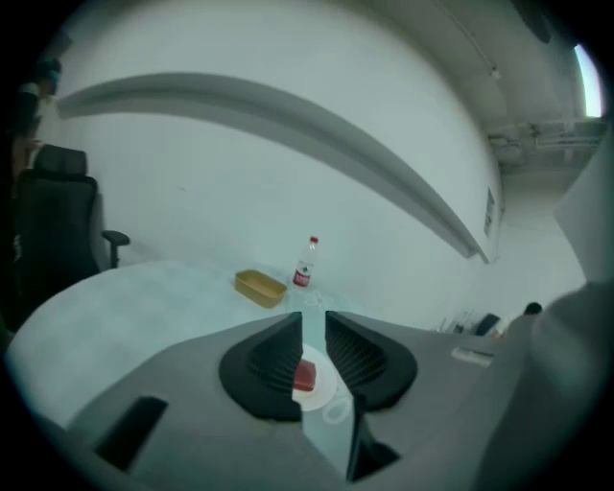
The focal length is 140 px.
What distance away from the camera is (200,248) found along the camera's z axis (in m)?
0.622

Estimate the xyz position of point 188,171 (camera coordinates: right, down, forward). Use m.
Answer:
(-0.575, -0.351, 0.530)

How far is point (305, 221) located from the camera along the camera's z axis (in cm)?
72.2

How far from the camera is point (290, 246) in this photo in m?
0.731

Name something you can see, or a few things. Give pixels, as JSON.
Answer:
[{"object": "plate", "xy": [328, 391]}, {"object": "meat", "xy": [305, 376]}]

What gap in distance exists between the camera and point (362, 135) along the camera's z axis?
1.861 feet

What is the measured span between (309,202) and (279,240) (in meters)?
0.239

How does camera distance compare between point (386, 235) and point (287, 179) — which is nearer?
point (287, 179)

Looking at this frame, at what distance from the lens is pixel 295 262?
752 mm

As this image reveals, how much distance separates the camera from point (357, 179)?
745 mm

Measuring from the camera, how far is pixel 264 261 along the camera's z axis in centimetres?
71.3

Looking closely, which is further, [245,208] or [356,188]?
[356,188]

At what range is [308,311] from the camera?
0.467 metres

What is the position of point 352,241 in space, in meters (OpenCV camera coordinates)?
(0.250, -0.019, 0.809)

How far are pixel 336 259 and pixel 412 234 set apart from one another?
24.71 inches

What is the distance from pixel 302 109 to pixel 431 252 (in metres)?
1.374

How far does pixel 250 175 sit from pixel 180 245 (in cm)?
50.2

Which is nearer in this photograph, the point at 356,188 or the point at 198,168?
the point at 198,168
